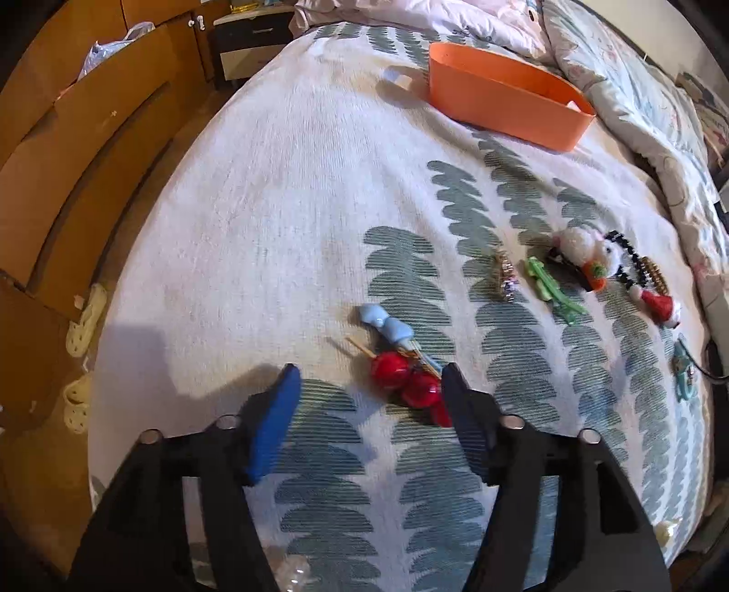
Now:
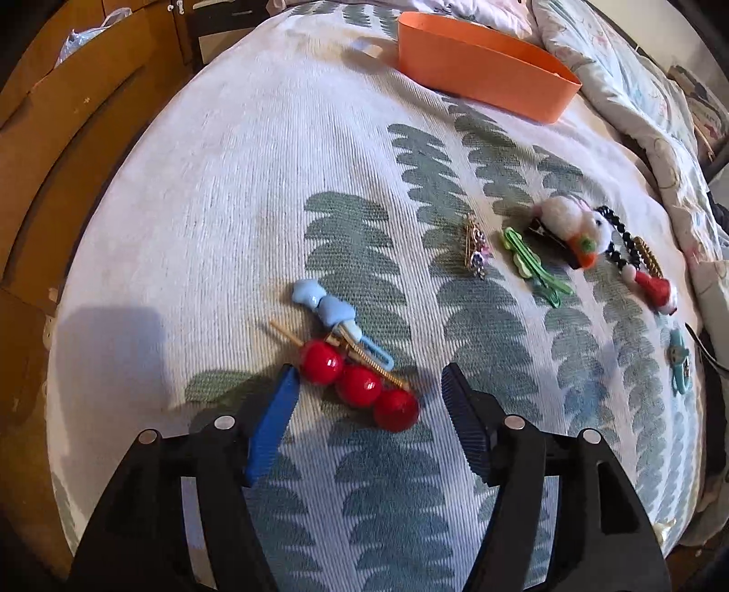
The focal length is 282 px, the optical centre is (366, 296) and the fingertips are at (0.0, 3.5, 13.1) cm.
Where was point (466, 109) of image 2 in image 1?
[494, 145]
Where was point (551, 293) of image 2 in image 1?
[567, 313]
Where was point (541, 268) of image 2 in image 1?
[560, 291]
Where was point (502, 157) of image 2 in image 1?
[526, 190]
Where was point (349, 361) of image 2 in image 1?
[415, 370]
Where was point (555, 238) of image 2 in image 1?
[571, 265]
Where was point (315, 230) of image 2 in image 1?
[374, 261]
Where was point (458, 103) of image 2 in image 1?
[485, 138]
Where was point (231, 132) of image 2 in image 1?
[288, 165]
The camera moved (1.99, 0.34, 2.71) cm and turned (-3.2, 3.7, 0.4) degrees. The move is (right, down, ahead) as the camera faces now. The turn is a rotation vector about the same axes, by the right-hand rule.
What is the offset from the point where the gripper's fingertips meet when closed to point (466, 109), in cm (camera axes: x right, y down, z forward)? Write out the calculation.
In image 1: (494, 145)
Lens distortion: too large to triangulate
Depth ~ 18.9 cm
Right of the camera ~ 8.5 cm
Down from the camera ~ -15.8 cm
Offset = (right, down, depth) - fingertips = (8.5, -15.8, 18.9) - (0.0, 3.5, 13.1) = (8.5, -19.3, 5.8) cm
Would closing now pinch that exact spot? no
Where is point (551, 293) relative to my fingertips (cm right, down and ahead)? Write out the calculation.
In image 1: (567, 313)
Lens distortion: too large to triangulate
Depth ~ 14.6 cm
Right of the camera ~ 11.3 cm
Down from the camera ~ -0.2 cm
Offset = (right, down, depth) - fingertips = (11.3, -0.2, 14.6) - (0.0, 3.5, 13.1) = (11.3, -3.7, 1.5) cm
Would closing now pinch that exact spot? no
